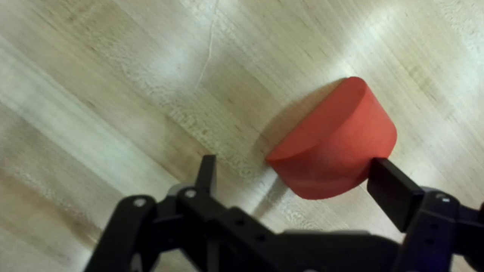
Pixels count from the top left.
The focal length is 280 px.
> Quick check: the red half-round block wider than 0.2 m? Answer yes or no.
no
